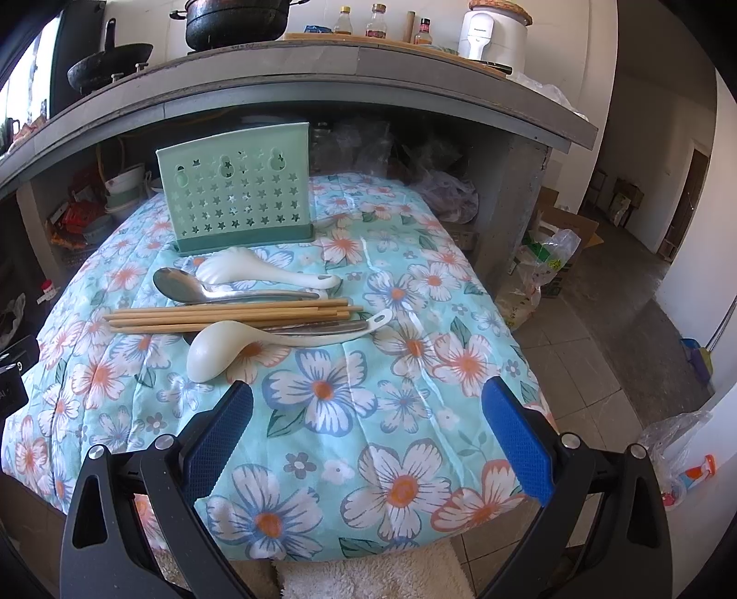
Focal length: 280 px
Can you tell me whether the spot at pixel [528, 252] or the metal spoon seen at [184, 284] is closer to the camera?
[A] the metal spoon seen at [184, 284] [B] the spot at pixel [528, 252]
A
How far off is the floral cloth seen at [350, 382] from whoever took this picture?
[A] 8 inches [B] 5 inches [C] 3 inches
A
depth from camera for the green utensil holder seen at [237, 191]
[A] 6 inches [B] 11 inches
B
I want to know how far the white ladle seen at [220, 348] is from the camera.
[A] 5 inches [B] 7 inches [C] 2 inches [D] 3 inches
B
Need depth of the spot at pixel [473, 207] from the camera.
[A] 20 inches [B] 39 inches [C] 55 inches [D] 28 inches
D
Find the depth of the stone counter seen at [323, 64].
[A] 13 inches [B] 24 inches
A
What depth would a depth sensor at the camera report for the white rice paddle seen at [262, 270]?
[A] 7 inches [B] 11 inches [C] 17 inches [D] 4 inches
B
